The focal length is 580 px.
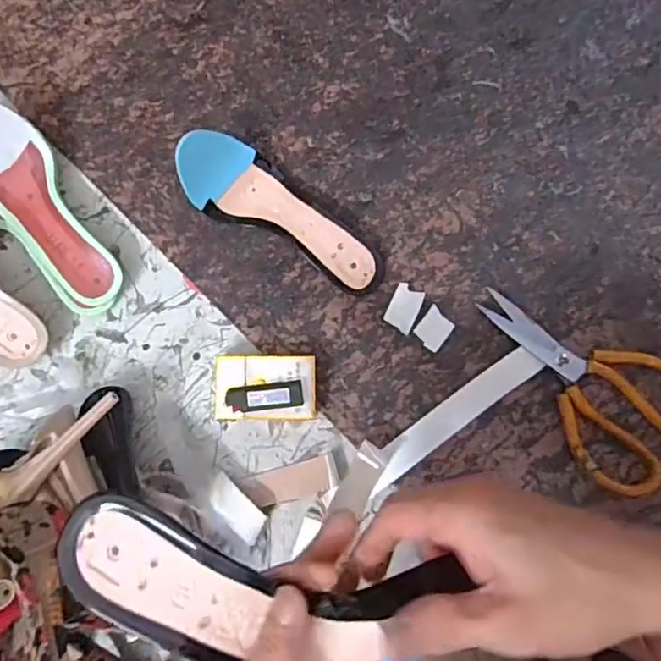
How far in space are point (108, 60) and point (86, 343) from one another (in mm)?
296

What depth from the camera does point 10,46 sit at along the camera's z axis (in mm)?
570

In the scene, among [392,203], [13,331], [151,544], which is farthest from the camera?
[392,203]

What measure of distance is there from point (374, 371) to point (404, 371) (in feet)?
0.093

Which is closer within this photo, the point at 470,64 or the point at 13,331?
the point at 13,331

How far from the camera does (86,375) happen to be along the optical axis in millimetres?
532

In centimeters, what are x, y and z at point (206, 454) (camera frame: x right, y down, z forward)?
(-11.2, 11.0, 53.1)

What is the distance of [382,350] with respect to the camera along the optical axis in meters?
0.550

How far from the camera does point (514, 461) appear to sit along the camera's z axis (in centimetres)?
54.0

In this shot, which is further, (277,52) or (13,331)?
(277,52)

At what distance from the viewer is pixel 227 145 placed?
1.716 feet

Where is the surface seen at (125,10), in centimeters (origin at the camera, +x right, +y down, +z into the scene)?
(-22.1, -34.5, 58.1)

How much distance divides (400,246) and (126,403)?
0.293 metres

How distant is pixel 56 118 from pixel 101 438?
0.328 meters

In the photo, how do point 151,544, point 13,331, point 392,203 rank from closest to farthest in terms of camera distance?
point 151,544 → point 13,331 → point 392,203

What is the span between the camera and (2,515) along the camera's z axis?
16.67 inches

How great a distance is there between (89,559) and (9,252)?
14.54 inches

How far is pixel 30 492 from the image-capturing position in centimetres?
44.5

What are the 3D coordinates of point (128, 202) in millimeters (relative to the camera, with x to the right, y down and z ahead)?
(-202, -128, 558)

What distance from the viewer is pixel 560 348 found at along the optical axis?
543 mm

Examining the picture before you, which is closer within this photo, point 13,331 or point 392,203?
point 13,331

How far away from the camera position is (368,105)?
0.576 m

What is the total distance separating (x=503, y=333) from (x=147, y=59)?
45.2cm
